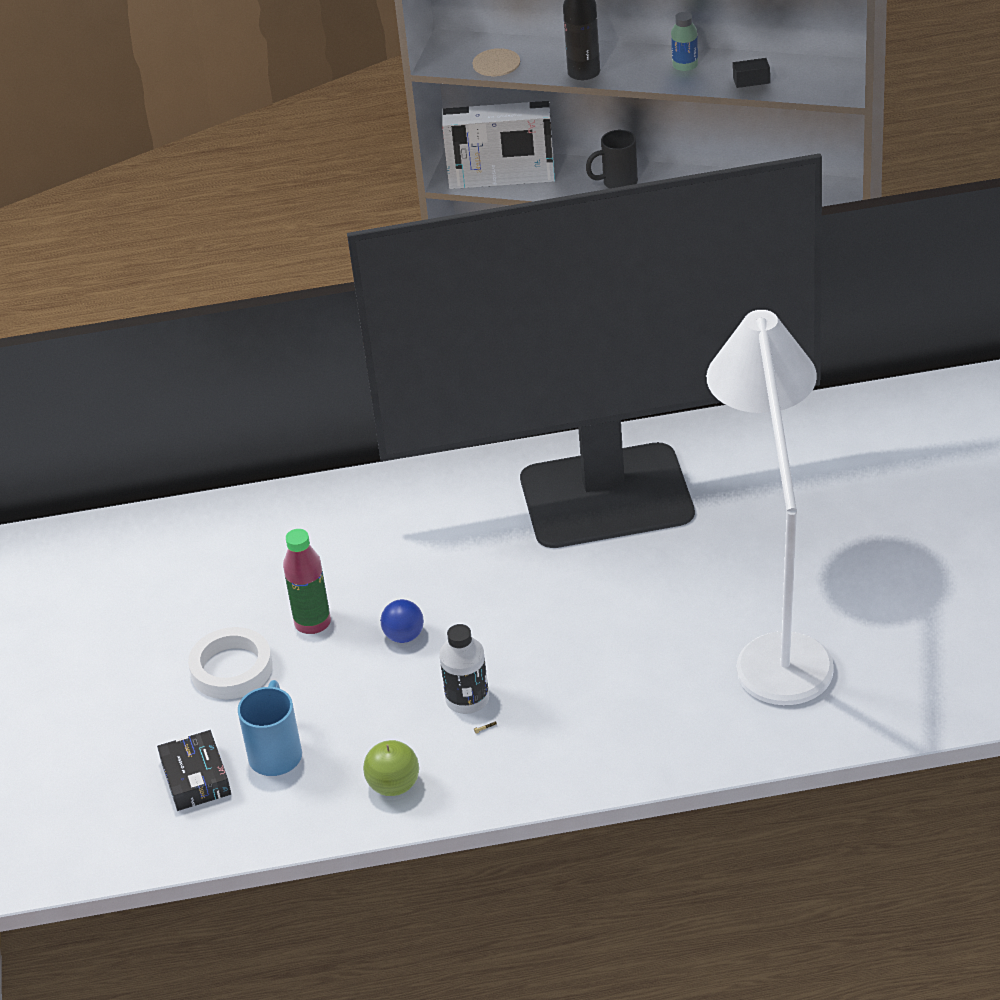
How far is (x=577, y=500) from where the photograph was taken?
3.423m

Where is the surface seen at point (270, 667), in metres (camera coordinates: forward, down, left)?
(3.235, 0.217, 0.297)

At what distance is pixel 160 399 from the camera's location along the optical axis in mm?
3421

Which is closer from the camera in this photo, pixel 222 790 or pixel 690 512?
pixel 222 790

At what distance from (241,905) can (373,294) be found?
3.855 feet

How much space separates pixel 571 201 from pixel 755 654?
61.7 cm

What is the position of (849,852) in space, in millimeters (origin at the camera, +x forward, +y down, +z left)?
(3853, 543, -539)

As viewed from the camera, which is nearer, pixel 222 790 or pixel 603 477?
pixel 222 790

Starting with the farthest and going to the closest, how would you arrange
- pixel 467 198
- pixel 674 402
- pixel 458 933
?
pixel 467 198 → pixel 458 933 → pixel 674 402

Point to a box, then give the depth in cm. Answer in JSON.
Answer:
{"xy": [194, 770], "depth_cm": 308.4}

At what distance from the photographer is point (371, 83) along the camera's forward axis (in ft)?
18.274

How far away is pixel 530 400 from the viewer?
3.296 m

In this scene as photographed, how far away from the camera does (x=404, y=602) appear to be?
3237 mm

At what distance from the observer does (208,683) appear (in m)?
3.201

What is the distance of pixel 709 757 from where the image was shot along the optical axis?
3073mm

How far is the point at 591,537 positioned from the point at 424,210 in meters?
1.573

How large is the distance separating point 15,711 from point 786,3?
2.051 metres

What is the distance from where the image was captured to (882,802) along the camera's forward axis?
392.2 cm
